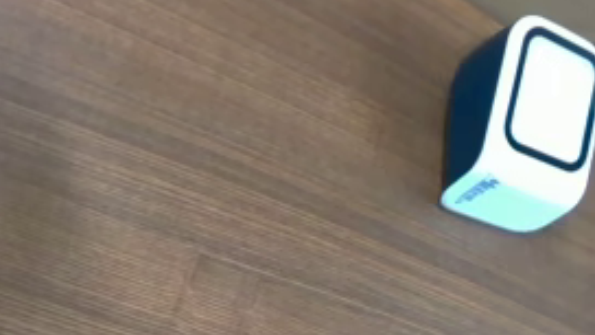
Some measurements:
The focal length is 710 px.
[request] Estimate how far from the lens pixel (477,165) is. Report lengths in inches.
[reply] 17.2 in
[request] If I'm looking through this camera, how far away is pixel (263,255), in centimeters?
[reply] 40.8 cm
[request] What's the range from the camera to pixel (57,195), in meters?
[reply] 0.369 m
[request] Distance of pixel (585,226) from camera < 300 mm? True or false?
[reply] false
